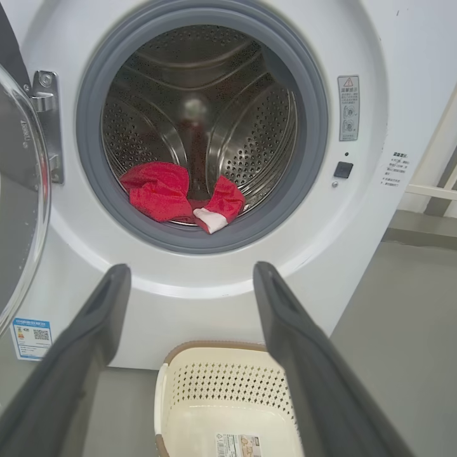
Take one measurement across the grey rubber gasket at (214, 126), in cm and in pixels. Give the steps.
Actual size ≈ 33.3 cm
Edge pixels: (76, 126), (327, 126)
Apparent size = 327 − 76 = 251 px
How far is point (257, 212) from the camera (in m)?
0.50
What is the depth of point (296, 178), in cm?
44.6
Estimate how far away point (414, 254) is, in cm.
133.5
